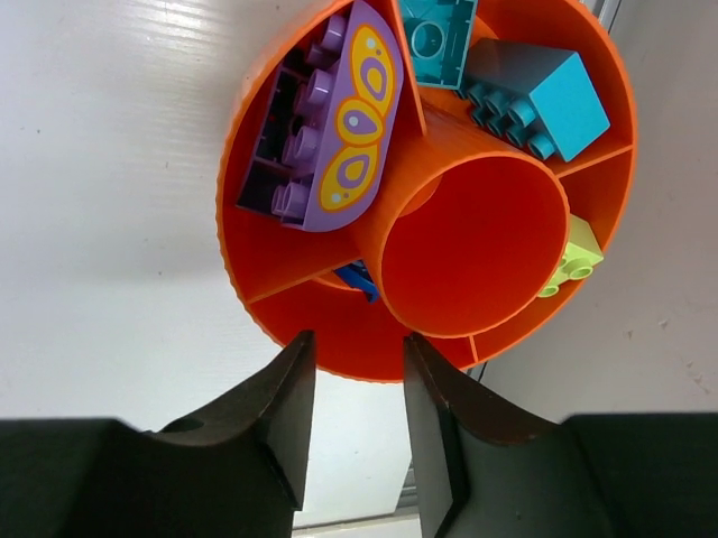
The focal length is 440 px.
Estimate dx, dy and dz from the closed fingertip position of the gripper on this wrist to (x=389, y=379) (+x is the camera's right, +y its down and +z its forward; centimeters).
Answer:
(1.2, 2.3, 4.0)

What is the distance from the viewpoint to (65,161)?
19.6cm

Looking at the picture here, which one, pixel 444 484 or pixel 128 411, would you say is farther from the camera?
pixel 128 411

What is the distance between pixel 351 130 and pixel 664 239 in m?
0.205

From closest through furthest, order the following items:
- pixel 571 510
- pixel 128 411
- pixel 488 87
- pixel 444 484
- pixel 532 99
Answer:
1. pixel 571 510
2. pixel 444 484
3. pixel 532 99
4. pixel 488 87
5. pixel 128 411

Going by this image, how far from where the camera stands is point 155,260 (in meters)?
0.231

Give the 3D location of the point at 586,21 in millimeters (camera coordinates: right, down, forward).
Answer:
(67, -77, 133)

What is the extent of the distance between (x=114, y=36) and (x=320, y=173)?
0.413 feet

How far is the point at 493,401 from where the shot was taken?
8.4 cm

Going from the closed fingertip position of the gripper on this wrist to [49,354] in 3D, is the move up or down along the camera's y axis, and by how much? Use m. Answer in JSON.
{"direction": "down", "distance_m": 0.023}

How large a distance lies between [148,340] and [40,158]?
0.361 feet

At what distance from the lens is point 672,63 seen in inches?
9.13

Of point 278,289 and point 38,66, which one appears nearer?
point 278,289

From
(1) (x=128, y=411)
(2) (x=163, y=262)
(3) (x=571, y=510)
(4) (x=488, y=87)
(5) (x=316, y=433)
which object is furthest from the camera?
(5) (x=316, y=433)

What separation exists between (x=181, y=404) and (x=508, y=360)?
0.255m

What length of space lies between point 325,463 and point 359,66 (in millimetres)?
317

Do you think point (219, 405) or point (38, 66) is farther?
point (38, 66)

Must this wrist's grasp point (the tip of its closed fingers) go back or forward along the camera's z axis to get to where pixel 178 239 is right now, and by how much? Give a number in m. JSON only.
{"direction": "forward", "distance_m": 0.079}

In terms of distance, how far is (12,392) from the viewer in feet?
0.822

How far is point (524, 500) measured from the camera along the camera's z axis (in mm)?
49

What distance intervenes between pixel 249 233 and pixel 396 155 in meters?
0.061

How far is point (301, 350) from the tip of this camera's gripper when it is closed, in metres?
0.033

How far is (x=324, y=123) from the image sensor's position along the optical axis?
119mm

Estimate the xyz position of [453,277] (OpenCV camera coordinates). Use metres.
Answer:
(0.034, 0.001, 0.173)

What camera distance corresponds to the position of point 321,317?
206 millimetres

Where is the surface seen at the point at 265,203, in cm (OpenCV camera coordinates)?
(-3.4, -2.4, 14.8)

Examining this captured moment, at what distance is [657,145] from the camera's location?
24.0 cm
